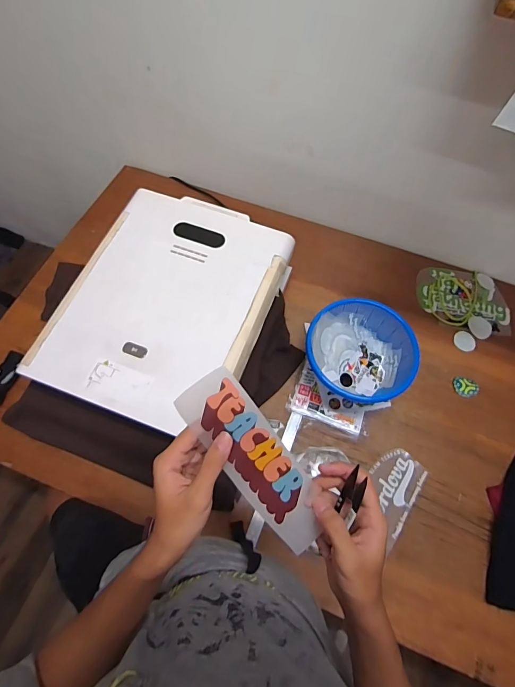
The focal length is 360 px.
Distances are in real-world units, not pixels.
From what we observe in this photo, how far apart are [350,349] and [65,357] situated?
606mm

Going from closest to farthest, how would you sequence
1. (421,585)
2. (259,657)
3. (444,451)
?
(259,657), (421,585), (444,451)

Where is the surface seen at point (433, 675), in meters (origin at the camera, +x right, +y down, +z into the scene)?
(0.648, 1.223, 1.326)

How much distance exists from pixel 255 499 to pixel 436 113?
3.251 ft

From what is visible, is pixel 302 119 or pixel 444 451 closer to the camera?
pixel 444 451

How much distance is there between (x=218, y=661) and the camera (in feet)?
1.068

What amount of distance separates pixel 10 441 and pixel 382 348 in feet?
2.844

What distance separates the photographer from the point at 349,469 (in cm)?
35.2

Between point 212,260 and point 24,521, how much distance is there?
1.281 metres

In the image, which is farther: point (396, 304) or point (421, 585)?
point (396, 304)

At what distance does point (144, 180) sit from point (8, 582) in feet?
4.832

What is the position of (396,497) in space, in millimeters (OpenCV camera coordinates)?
(295, 326, 764)

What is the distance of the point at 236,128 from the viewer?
108.6 centimetres

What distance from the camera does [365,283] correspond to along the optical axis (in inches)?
39.53

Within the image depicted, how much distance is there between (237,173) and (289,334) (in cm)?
59.6

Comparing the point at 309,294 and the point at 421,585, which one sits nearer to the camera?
the point at 421,585

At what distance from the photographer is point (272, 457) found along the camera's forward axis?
350 mm

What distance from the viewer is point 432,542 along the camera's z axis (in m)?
0.725

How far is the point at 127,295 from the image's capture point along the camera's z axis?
74.4cm

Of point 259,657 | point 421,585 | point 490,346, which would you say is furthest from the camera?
point 490,346

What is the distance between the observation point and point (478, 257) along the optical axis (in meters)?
1.024

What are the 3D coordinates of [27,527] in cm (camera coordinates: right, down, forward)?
(-85.7, 68.7, 134.1)

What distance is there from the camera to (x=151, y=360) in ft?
2.285
